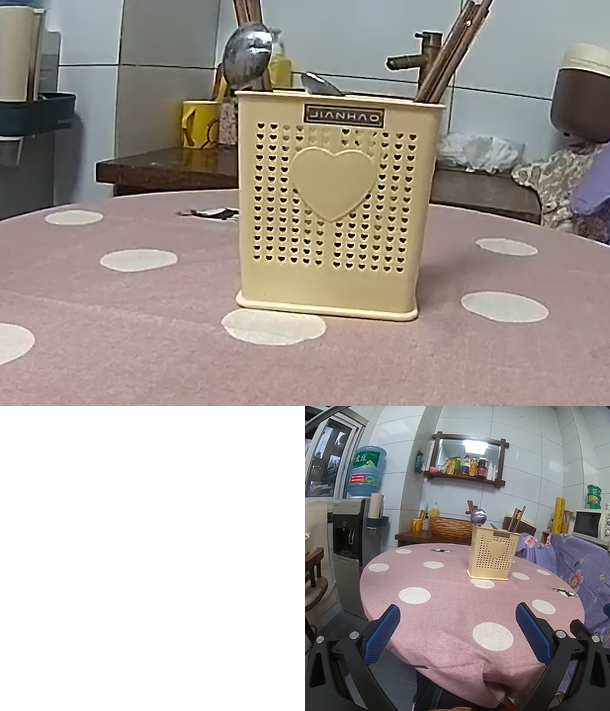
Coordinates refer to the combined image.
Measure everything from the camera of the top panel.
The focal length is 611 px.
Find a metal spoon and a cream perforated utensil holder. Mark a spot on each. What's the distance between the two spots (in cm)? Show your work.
Metal spoon: at (248, 54), depth ≈ 40.0 cm
Cream perforated utensil holder: at (337, 213), depth ≈ 41.6 cm
Difference in the image plane ≈ 12.7 cm
Depth difference = 41.6 - 40.0 = 1.6 cm
Distance = sqrt(difference in the image plane^2 + depth difference^2) = sqrt(12.7^2 + 1.6^2) = 12.8 cm
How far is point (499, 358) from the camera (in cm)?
38.9
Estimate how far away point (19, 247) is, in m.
0.516
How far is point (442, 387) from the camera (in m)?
0.346
